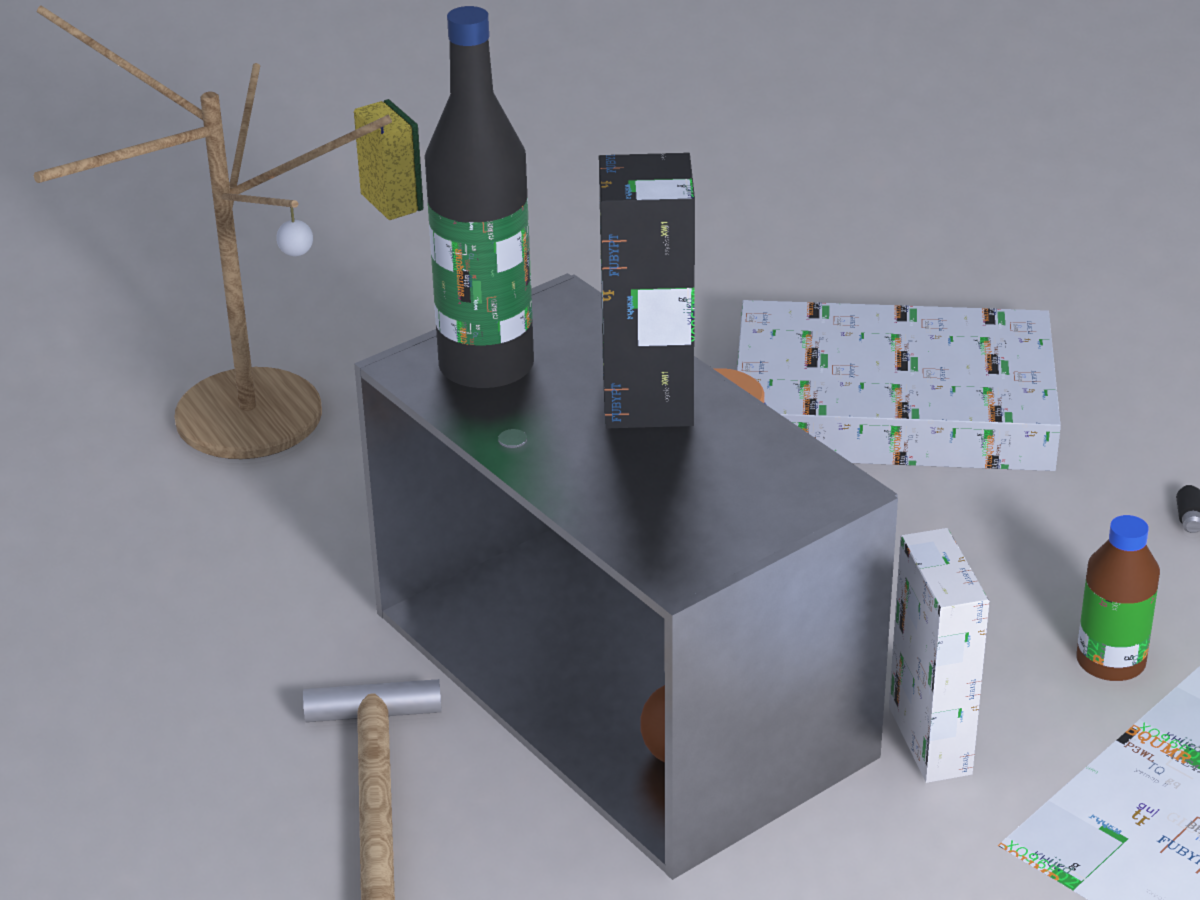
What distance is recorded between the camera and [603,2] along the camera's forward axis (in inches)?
120.50

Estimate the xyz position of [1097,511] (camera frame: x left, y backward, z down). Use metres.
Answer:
(-0.445, -2.214, 0.055)

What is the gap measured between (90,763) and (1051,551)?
0.841 meters

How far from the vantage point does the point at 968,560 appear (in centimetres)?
216.1

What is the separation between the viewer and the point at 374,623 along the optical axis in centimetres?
210.6

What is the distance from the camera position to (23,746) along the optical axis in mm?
1990

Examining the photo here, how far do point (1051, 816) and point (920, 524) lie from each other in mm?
373

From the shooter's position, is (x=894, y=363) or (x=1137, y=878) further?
(x=894, y=363)

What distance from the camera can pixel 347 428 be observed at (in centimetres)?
233.8

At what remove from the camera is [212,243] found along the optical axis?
8.574ft

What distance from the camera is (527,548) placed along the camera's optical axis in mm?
2172

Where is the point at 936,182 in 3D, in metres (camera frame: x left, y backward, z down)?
(-0.366, -2.690, -0.291)

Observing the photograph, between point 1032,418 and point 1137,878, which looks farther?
point 1032,418

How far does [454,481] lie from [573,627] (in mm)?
159

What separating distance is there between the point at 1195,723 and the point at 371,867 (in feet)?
2.200

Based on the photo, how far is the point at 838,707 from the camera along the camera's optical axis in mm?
1891

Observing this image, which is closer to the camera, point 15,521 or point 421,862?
point 421,862
